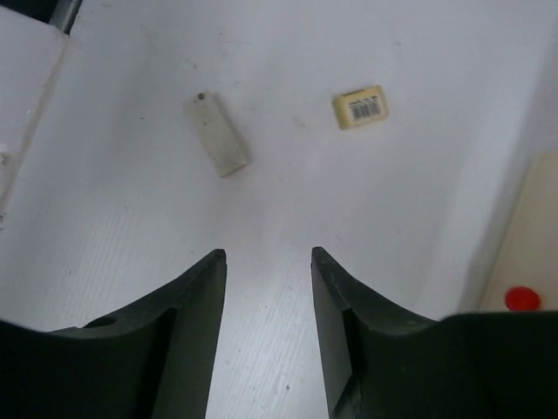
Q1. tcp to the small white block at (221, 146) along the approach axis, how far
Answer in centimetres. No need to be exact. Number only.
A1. 10

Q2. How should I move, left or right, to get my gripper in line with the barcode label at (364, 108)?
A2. right

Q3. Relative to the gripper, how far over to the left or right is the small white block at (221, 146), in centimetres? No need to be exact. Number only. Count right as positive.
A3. -3

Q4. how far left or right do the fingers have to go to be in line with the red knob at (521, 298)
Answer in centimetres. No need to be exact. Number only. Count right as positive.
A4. 16

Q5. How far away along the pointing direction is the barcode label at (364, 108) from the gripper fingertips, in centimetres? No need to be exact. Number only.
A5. 12

